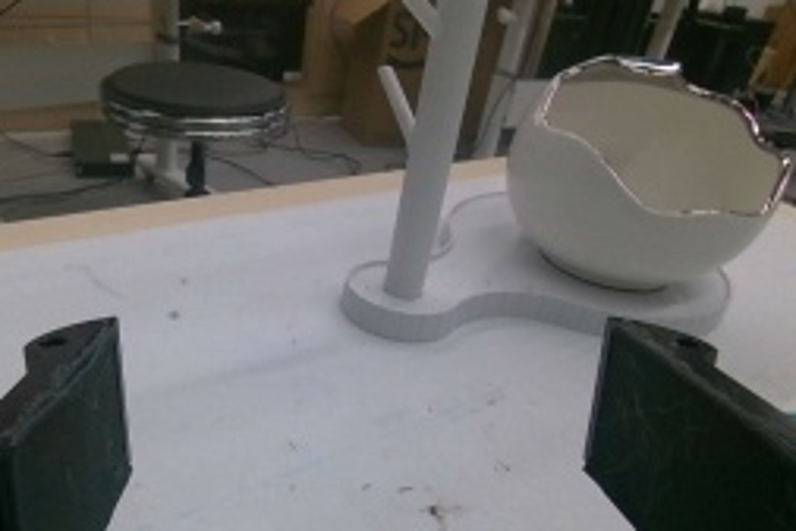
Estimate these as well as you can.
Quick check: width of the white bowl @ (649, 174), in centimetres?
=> 12.1
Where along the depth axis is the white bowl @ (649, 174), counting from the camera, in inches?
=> 16.0
